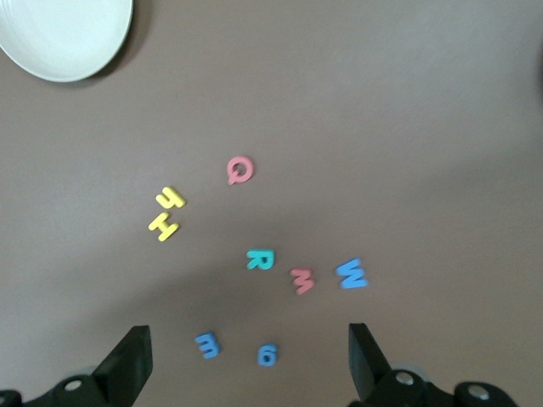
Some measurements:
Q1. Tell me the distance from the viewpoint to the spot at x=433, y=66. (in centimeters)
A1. about 37.8 centimeters

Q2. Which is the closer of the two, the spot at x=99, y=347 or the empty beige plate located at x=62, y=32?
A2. the empty beige plate located at x=62, y=32

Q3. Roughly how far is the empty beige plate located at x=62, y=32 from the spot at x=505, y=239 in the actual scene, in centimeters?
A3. about 60.8 centimeters

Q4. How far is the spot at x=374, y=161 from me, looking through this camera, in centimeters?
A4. about 40.7 centimeters

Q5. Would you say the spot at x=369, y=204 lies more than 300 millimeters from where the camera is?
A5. yes

